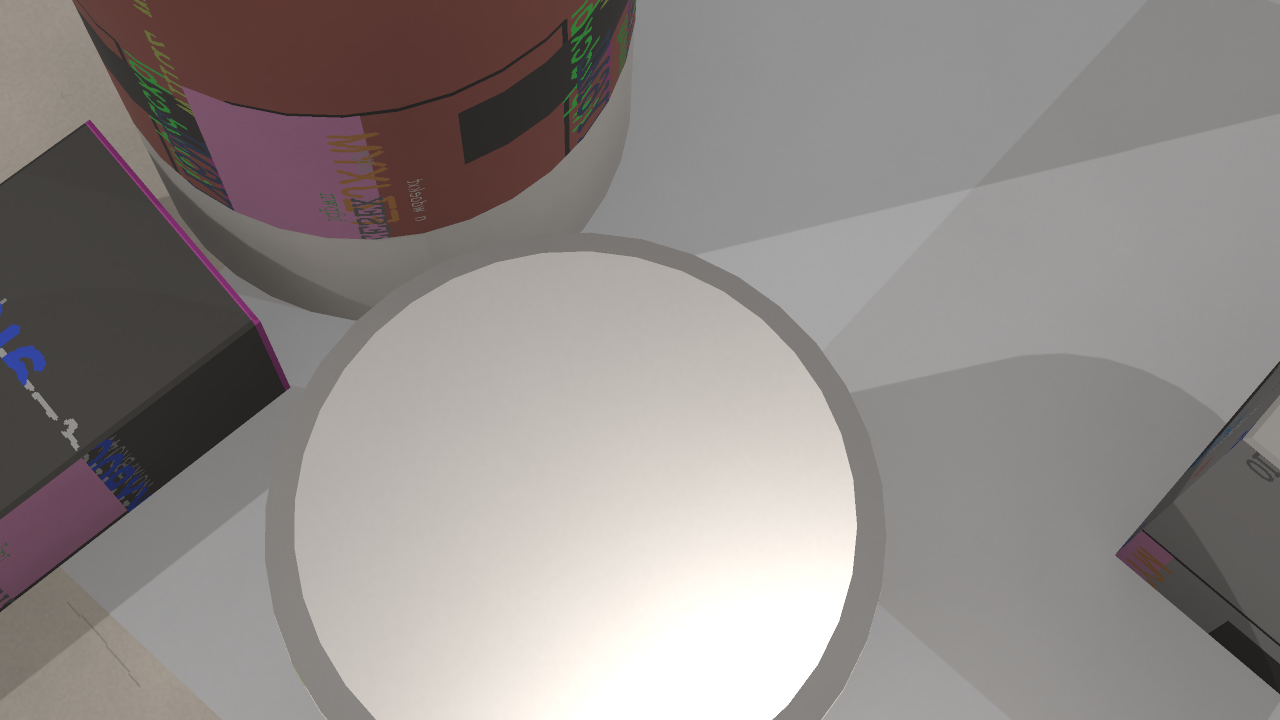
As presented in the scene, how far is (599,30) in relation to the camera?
1.007 ft

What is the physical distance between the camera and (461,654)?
0.780ft

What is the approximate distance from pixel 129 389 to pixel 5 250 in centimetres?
3.1

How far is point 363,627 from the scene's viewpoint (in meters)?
0.238

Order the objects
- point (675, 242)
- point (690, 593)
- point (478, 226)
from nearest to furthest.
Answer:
point (690, 593) → point (478, 226) → point (675, 242)

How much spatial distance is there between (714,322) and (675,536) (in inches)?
1.06

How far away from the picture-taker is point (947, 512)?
35.8 cm

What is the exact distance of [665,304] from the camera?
252 mm

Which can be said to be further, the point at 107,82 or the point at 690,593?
the point at 107,82

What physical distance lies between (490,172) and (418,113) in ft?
0.100

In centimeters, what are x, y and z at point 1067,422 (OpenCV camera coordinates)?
(7.5, 1.1, 36.3)

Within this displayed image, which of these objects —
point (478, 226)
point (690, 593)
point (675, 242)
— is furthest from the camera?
point (675, 242)

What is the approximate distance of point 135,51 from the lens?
0.930 feet

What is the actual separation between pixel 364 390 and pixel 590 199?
0.406 ft

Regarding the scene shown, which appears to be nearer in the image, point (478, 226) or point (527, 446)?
point (527, 446)

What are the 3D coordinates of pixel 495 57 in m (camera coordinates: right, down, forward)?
(-0.020, -0.041, 0.282)

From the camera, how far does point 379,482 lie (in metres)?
0.244

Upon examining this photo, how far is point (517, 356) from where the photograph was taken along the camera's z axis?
0.249 metres

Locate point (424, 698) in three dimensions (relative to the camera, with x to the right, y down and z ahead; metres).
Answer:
(-0.025, 0.039, 0.236)

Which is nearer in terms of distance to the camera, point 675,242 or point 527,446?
point 527,446

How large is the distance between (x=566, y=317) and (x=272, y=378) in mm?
114

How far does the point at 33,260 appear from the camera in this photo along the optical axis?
329 millimetres

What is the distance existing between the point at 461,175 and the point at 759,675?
0.106 metres
